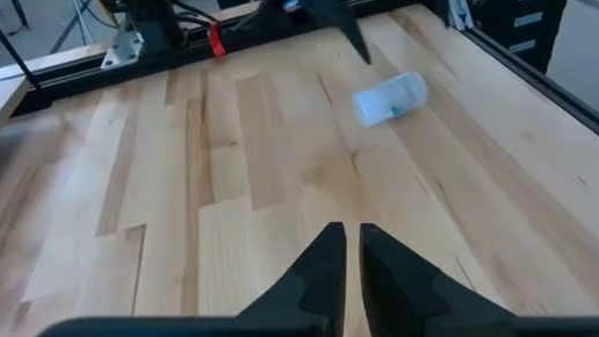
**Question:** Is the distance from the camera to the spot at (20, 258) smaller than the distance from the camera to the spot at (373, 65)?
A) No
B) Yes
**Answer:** B)

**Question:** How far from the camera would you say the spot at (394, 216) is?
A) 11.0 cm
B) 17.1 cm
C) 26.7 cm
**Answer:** C)

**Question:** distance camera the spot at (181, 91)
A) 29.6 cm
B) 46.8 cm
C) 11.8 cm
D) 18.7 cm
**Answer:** B)

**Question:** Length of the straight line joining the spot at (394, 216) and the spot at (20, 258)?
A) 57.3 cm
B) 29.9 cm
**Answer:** B)

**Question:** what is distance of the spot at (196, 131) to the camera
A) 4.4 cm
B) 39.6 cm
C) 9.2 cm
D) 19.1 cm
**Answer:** B)

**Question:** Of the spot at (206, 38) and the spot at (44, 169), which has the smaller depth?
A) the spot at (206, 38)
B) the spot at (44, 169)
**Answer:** B)

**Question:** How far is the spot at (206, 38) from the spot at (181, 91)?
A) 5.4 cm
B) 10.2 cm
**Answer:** B)

